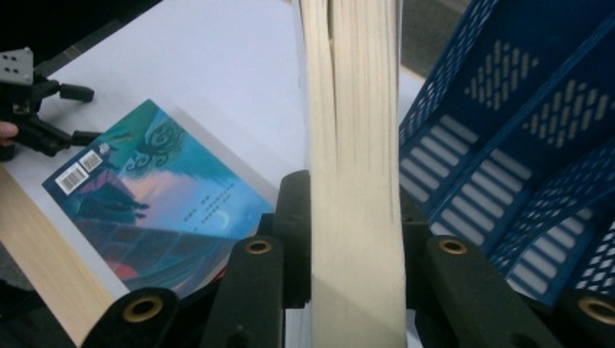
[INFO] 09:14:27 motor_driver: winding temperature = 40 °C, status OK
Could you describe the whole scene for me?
A dark gripper holds a thick book, with its cream page edges facing the camera, above a white table with a pale wood edge. A book with a colourful, mostly blue and teal illustrated cover lies on the table to the left, and a blue plastic basket with slotted sides is on the right. Part of another black device shows at the upper left.
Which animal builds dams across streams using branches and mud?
The beaver
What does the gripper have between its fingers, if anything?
It is holding a thick book with its page edges facing the camera.
farther from camera: point (298, 86) or point (533, 47)?
It would be point (298, 86).
How far is the teal book at (155, 196) from where the picture was taken? Give it in mm.
I'd say 372 mm.
Pick the farther one: point (361, 226) or point (160, 54).
Point (160, 54) is further.
Give an estimate of the distance between point (176, 150) and the teal book at (155, 196). Give it in mm.
I'd say 63 mm.
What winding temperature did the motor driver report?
The motor driver reported a winding temperature of 40 °C.
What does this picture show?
It shows a robot-style gripper holding up a book over a white table, with an illustrated book and a blue plastic basket nearby.
